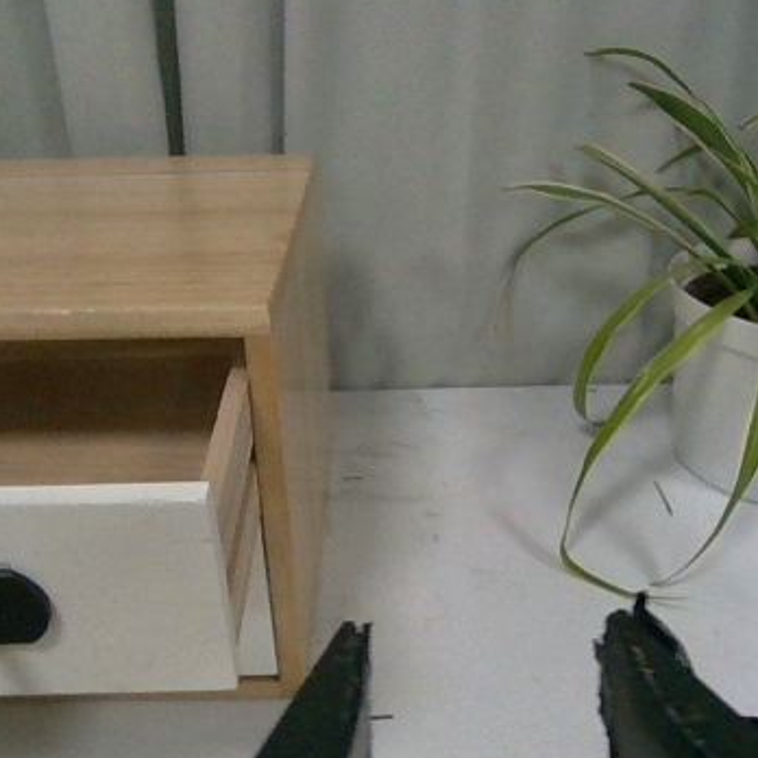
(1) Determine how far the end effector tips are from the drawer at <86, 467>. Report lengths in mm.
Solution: 304
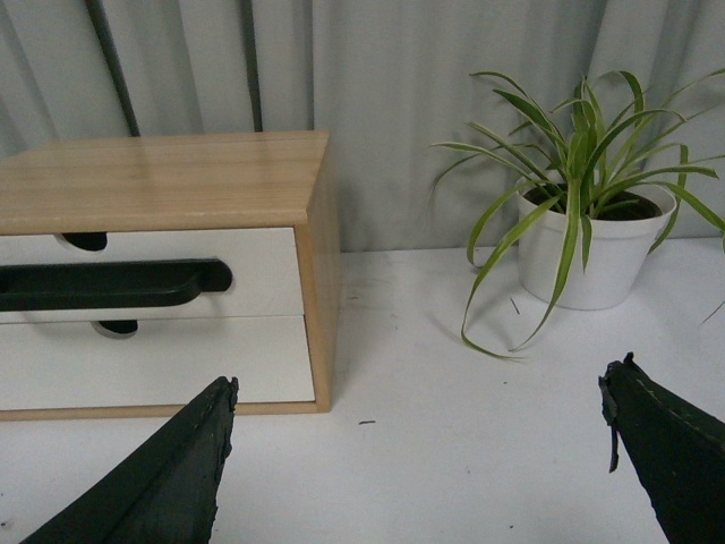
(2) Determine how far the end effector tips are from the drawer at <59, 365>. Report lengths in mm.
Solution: 407
